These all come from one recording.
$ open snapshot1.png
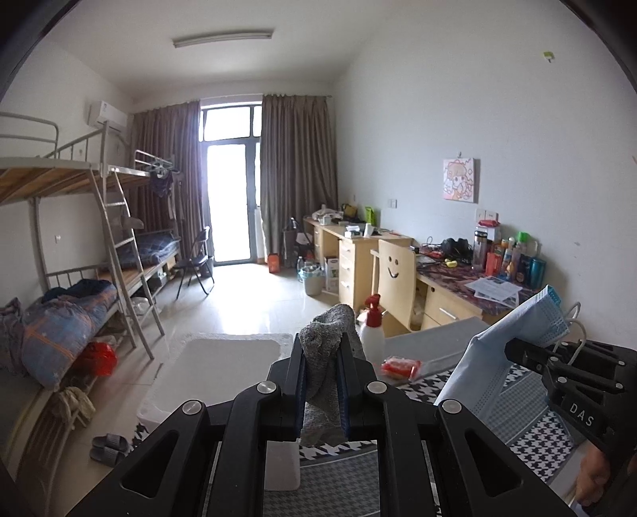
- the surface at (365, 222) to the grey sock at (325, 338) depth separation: 2.75 m
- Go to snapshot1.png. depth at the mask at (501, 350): 0.15 m
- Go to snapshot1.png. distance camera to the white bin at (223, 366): 0.29 m
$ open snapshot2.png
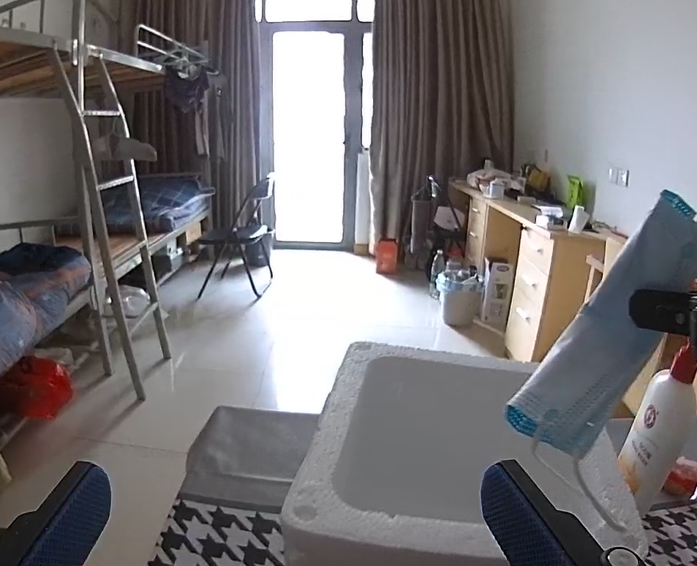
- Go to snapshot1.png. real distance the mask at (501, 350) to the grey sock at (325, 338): 0.15 m
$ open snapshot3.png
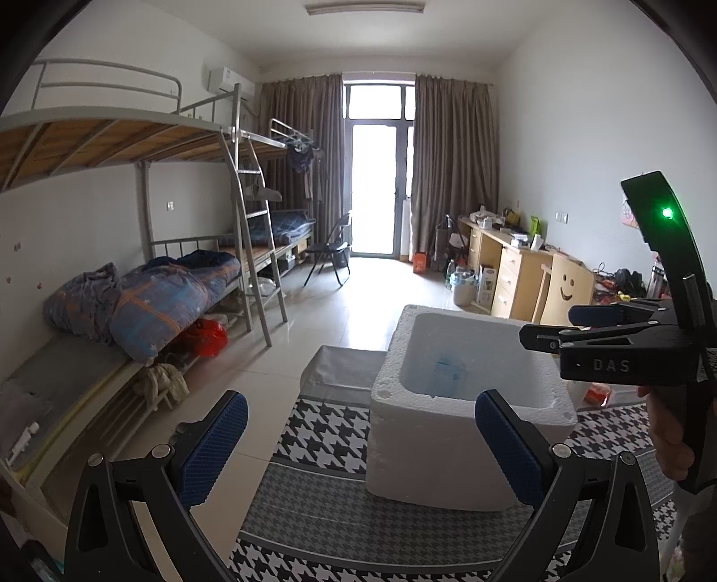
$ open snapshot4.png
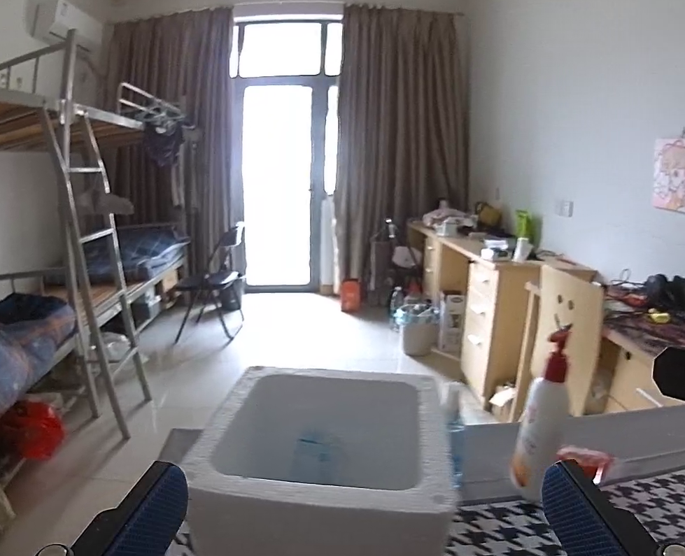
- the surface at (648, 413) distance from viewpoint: 0.57 m
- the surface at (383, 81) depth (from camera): 3.52 m
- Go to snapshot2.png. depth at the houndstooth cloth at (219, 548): 0.30 m
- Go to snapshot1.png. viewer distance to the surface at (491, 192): 1.13 m
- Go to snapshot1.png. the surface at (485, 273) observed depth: 1.07 m
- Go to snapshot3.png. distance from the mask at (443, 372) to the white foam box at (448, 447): 0.14 m
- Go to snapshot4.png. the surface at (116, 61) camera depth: 3.29 m
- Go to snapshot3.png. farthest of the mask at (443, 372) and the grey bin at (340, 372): The grey bin
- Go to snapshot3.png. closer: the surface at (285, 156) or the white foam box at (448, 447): The white foam box at (448, 447)
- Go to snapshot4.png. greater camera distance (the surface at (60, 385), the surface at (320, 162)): The surface at (320, 162)
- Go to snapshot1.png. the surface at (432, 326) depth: 1.05 m
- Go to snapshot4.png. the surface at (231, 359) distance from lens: 2.54 m
